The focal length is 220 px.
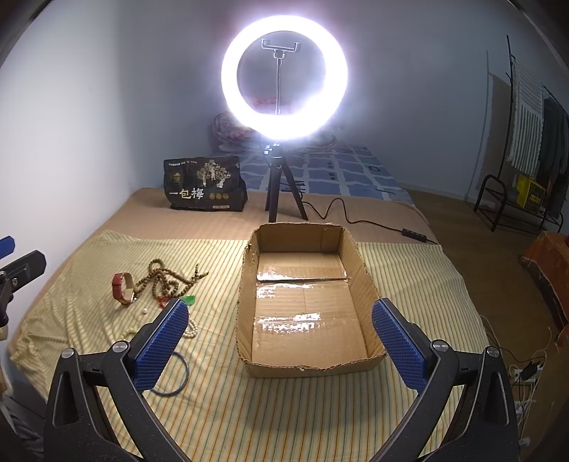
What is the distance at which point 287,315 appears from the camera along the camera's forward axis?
305 mm

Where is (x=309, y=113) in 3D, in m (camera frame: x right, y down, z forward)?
(0.053, -0.224, 0.351)

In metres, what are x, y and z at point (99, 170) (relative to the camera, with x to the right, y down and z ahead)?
(-0.566, -0.208, 0.486)

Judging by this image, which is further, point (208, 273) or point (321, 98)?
point (208, 273)

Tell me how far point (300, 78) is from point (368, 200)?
1084mm

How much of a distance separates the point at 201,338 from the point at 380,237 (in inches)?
16.77

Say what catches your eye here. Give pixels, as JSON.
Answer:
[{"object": "lit ring light", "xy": [285, 76]}, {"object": "cardboard box", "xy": [356, 245]}]

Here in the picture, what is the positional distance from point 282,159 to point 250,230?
0.176 m

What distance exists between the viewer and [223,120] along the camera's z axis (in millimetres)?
1081

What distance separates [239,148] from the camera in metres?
1.181

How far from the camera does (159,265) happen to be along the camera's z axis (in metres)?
0.399

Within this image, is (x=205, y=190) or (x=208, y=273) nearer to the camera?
(x=208, y=273)

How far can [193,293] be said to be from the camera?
34.2cm

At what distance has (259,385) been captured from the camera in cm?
22.1

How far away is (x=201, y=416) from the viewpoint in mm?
179

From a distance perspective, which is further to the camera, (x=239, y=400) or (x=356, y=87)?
(x=356, y=87)

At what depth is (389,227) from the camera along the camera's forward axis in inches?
20.20

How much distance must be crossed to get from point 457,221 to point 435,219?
0.228 metres
